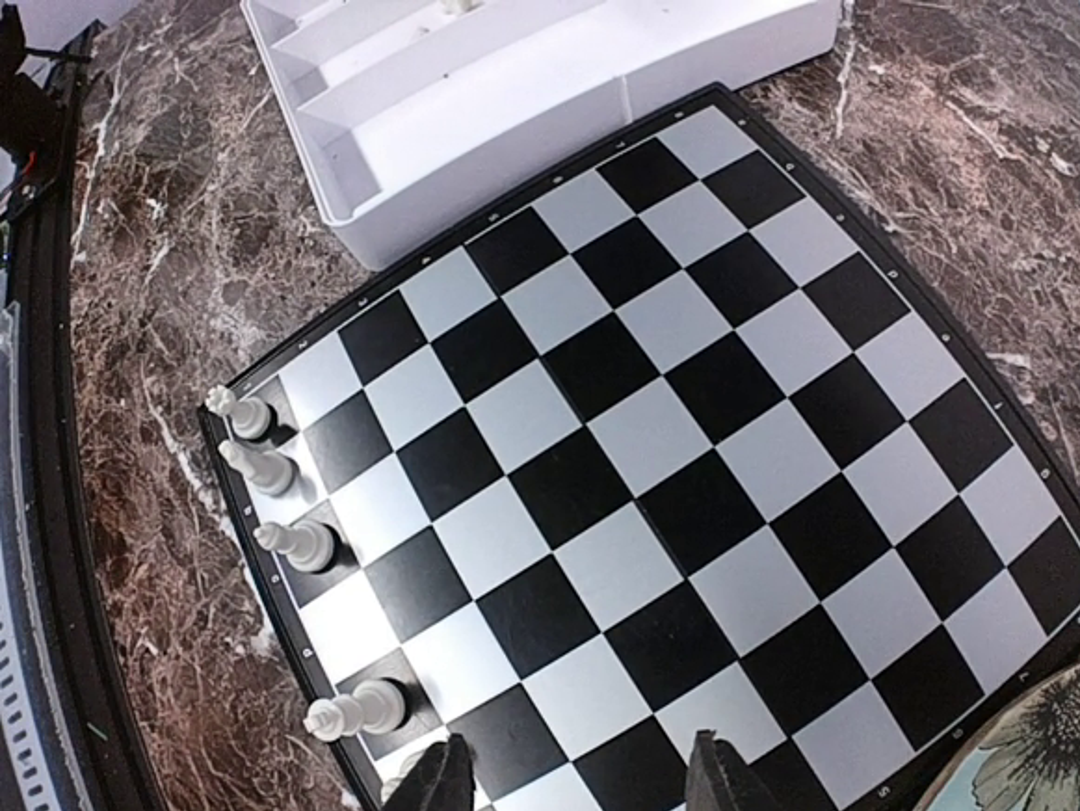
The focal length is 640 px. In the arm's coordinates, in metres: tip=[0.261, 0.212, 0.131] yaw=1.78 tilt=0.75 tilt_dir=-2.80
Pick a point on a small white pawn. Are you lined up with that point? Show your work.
Small white pawn: pixel (250, 413)
Going straight down, the gripper lands at: (623, 703)
Gap right in the image ≈ -0.147 m
Gap up in the image ≈ 0.105 m
Image right, in the arm's axes = (cos(yaw), sin(yaw)) = (cos(1.78), sin(1.78)) = (-0.208, 0.978)
Image up, in the arm's axes = (-sin(yaw), cos(yaw)) = (-0.978, -0.208)
Move = gap right * image right + gap up * image up = -0.147 * (-0.208, 0.978) + 0.105 * (-0.978, -0.208) = (-0.072, -0.166) m
Target = tip + move = (0.261, 0.212) + (-0.072, -0.166) = (0.189, 0.046) m
Length of the move = sqrt((-0.072)^2 + (-0.166)^2) = 0.181 m
Lined up (within 0.02 m)? 0.181 >= 0.02, so no
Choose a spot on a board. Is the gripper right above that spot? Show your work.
Board: pixel (662, 465)
Going straight down, the gripper lands at: (623, 703)
Gap right in the image ≈ 0.014 m
Gap up in the image ≈ 0.078 m
Image right, in the arm's axes = (cos(yaw), sin(yaw)) = (cos(1.78), sin(1.78)) = (-0.208, 0.978)
Image up, in the arm's axes = (-sin(yaw), cos(yaw)) = (-0.978, -0.208)
Move = gap right * image right + gap up * image up = 0.014 * (-0.208, 0.978) + 0.078 * (-0.978, -0.208) = (-0.079, -0.003) m
Target = tip + move = (0.261, 0.212) + (-0.079, -0.003) = (0.182, 0.209) m
Length of the move = sqrt((-0.079)^2 + (-0.003)^2) = 0.079 m
Lined up (within 0.02 m)? 0.079 >= 0.02, so no
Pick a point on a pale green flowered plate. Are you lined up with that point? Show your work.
Pale green flowered plate: pixel (1064, 798)
Going straight down, the gripper lands at: (623, 703)
Gap right in the image ≈ 0.165 m
Gap up in the image ≈ -0.056 m
Image right, in the arm's axes = (cos(yaw), sin(yaw)) = (cos(1.78), sin(1.78)) = (-0.208, 0.978)
Image up, in the arm's axes = (-sin(yaw), cos(yaw)) = (-0.978, -0.208)
Move = gap right * image right + gap up * image up = 0.165 * (-0.208, 0.978) + (-0.056) * (-0.978, -0.208) = (0.020, 0.173) m
Target = tip + move = (0.261, 0.212) + (0.020, 0.173) = (0.281, 0.385) m
Length of the move = sqrt(0.020^2 + 0.173^2) = 0.174 m
Lined up (within 0.02 m)? 0.174 >= 0.02, so no
